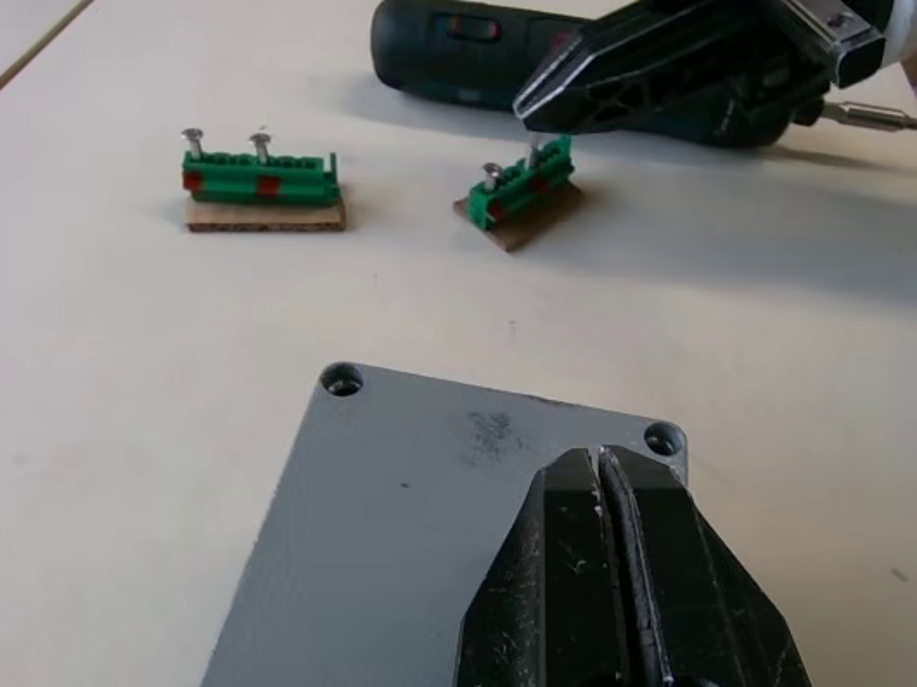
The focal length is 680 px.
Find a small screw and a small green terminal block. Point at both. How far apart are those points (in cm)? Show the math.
Small screw: pixel (192, 134), depth ≈ 21.0 cm
Small green terminal block: pixel (507, 191), depth ≈ 23.0 cm
Offset in the image plane ≈ 9.8 cm
Depth offset = 23.0 - 21.0 = 2.0 cm
Straight-line distance = √(offset in the image plane² + depth offset²) = √(9.8² + 2.0²) = 10.0 cm
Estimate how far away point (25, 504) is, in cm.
15.6
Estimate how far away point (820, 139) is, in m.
0.311
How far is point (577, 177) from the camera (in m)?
0.263
